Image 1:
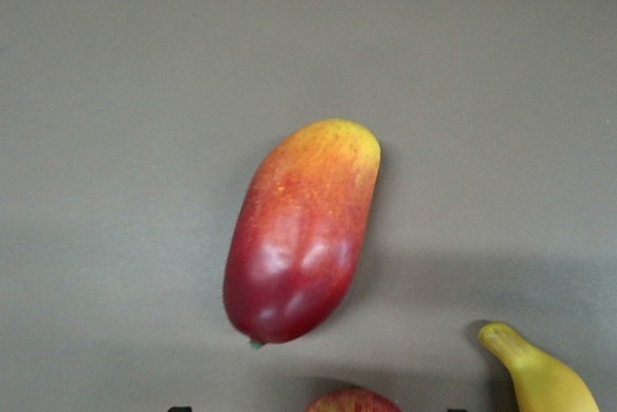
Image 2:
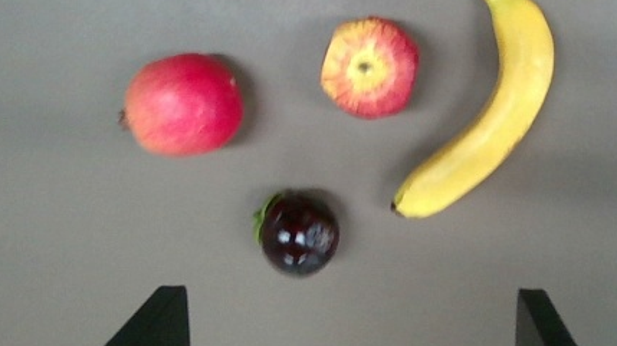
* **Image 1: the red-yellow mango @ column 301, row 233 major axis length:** 4.5 inches
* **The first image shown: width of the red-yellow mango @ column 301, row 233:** 2.4 inches
